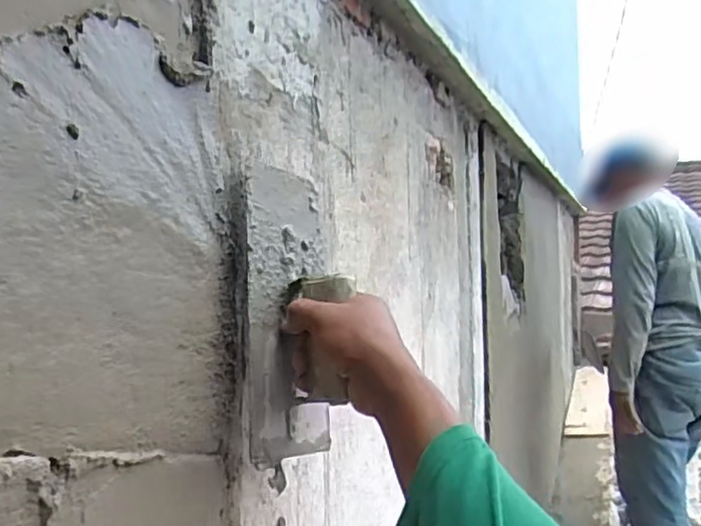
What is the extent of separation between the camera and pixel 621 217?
2027 mm

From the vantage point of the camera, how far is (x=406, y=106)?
106.9 cm

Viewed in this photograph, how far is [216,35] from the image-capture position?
1.815 feet

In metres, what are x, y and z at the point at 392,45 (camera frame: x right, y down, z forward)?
(0.068, -0.351, 1.012)

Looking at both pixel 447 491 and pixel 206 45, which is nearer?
pixel 447 491

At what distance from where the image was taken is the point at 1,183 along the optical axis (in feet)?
1.179

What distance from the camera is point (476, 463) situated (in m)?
0.384

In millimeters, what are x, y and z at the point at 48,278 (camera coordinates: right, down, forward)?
(-184, 10, 383)

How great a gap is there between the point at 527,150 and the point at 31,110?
184.7 cm

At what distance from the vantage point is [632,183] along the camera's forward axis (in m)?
2.553

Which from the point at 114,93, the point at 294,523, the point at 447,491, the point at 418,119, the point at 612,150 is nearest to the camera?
the point at 447,491

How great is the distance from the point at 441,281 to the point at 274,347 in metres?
0.756

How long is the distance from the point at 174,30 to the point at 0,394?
312 mm

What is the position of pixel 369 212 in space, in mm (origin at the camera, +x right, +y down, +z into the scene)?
(27, -72, 889)

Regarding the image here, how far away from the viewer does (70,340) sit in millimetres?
397

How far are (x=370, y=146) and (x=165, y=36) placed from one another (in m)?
0.433

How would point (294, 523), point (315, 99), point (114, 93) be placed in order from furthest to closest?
point (315, 99) > point (294, 523) > point (114, 93)

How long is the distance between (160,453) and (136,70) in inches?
11.24

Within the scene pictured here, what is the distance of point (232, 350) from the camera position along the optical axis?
55.5cm

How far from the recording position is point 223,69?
0.558 meters

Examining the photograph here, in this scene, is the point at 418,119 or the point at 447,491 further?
the point at 418,119

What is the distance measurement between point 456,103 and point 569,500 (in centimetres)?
189.4
